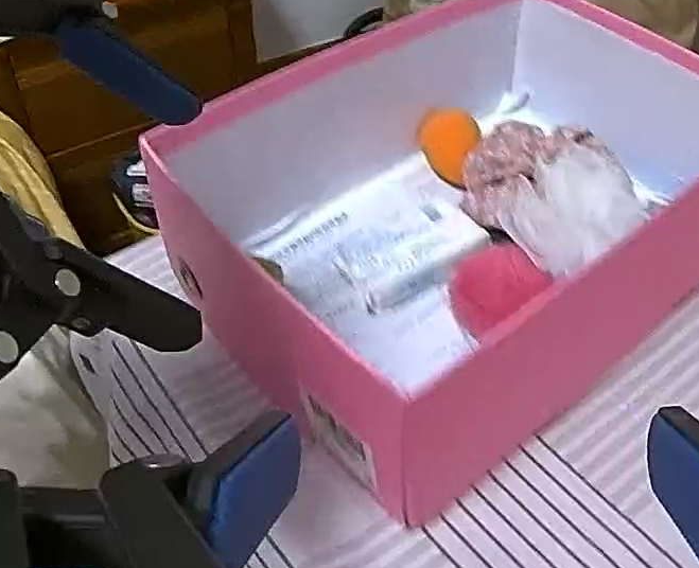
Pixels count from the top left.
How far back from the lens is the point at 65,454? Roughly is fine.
27 inches

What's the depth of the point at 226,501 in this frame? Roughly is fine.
4 inches

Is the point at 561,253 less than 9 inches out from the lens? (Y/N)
N

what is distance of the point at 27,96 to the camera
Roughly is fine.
44 inches

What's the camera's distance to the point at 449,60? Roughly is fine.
20 inches

